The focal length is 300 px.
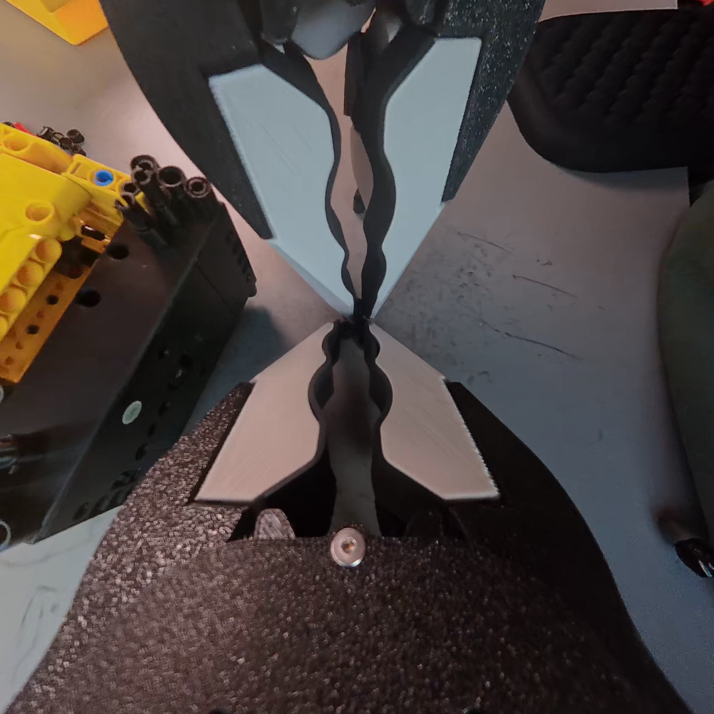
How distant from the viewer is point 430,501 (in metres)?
0.07

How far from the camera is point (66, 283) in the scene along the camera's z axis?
0.330ft

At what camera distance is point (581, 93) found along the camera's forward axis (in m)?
0.19

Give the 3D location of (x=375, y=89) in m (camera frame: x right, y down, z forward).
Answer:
(0.005, -0.069, 0.077)

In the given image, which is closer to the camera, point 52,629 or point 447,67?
point 447,67

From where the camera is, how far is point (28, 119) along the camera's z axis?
193 mm

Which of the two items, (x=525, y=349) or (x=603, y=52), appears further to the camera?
(x=603, y=52)

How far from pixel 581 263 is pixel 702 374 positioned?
0.08 m

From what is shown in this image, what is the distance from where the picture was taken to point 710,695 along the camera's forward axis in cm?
12.2

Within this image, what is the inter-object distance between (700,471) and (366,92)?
21.0 centimetres

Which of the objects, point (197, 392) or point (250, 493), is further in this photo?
point (197, 392)

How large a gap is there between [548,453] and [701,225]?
0.540 feet

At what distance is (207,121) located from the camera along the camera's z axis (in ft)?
0.22

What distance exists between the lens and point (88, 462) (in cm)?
8.0

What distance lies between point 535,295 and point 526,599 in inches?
6.48

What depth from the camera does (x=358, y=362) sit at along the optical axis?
15.8 cm

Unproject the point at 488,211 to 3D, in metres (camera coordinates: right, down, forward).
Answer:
(0.082, -0.091, 0.187)
